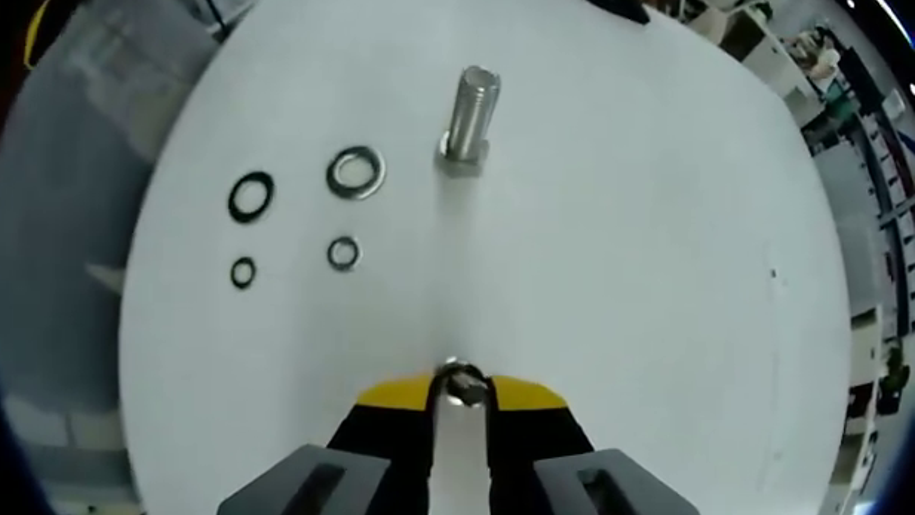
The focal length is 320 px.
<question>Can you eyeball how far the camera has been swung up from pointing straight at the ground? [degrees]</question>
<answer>approx. 18 degrees</answer>
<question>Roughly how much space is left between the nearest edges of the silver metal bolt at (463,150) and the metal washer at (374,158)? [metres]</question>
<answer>approx. 0.031 m</answer>
